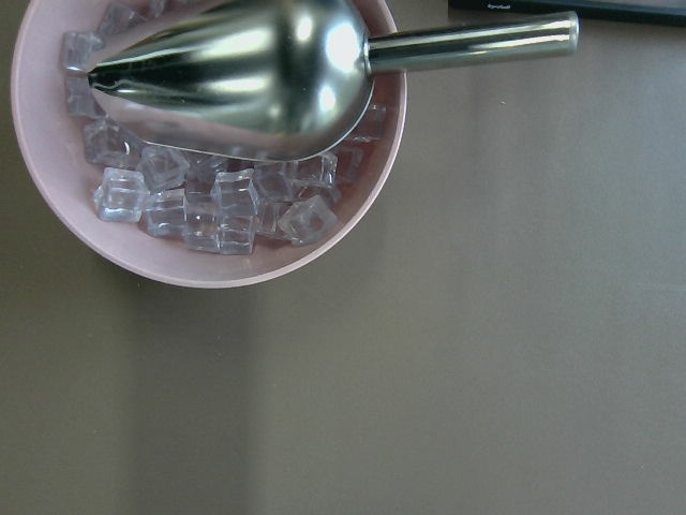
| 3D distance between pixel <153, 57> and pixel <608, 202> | 12 inches. |
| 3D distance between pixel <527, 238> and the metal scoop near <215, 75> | 9 inches. |
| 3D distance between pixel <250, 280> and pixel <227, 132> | 3 inches. |
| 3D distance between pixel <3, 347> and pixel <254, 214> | 8 inches. |
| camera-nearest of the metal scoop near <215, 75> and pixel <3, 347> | The metal scoop near <215, 75>. |
